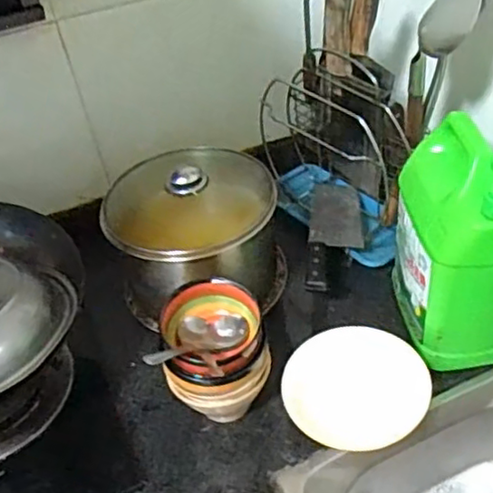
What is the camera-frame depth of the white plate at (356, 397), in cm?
78.0
